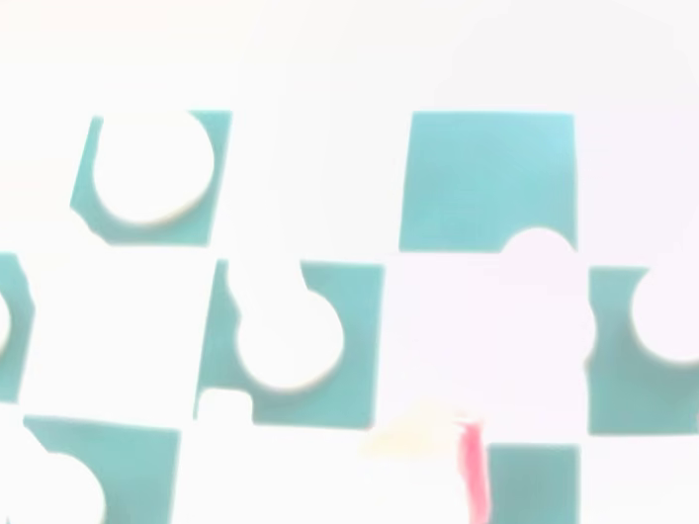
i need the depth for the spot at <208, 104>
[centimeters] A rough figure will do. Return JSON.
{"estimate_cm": 27}

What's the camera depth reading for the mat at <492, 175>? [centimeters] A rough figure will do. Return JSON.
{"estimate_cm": 25}

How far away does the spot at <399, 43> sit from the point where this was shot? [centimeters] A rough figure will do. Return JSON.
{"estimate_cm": 27}

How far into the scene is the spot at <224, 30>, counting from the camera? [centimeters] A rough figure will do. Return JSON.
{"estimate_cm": 28}

